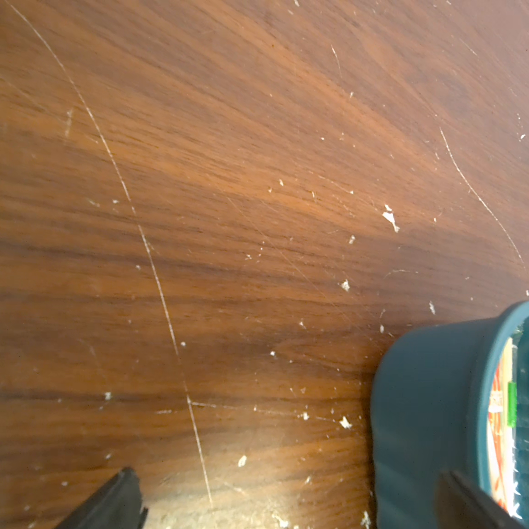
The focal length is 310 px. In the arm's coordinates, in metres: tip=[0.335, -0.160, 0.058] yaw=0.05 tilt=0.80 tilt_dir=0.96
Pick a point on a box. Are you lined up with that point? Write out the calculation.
Box: at (418, 406)
Where the gripper would land if lowered straight down: (235, 437)
Gap right in the image ≈ 0.063 m
Gap up in the image ≈ 0.012 m
Image right, in the arm's axes = (cos(yaw), sin(yaw)) = (cos(0.05), sin(0.05)) = (0.999, 0.050)
Image up, in the arm's axes = (-sin(yaw), cos(yaw)) = (-0.050, 0.999)
Move = gap right × image right + gap up × image up = 0.063 × (0.999, 0.050) + 0.012 × (-0.050, 0.999) = (0.062, 0.015) m
Goal = tip + move = (0.335, -0.160) + (0.062, 0.015) = (0.397, -0.145) m
Distance to move = √(0.062² + 0.015²) = 0.064 m
Lined up (within 0.02 m)? 0.064 ≥ 0.02, so no
